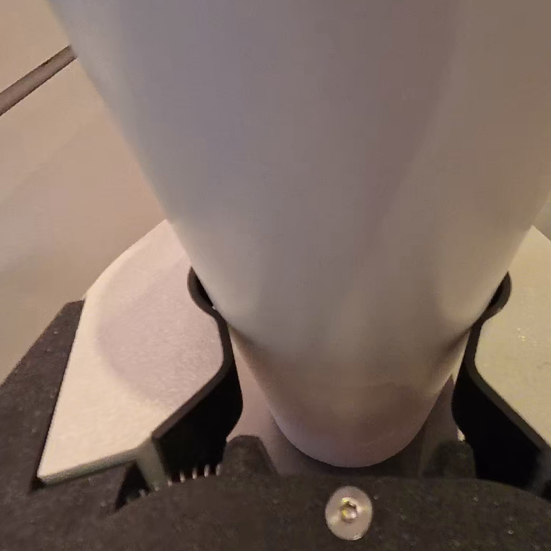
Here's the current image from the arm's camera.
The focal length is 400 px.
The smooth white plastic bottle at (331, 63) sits 35mm from the camera.
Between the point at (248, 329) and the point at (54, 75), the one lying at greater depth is the point at (54, 75).
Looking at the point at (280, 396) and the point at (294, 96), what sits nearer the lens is the point at (294, 96).
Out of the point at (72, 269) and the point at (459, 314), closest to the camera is the point at (459, 314).
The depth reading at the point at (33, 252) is 255mm.
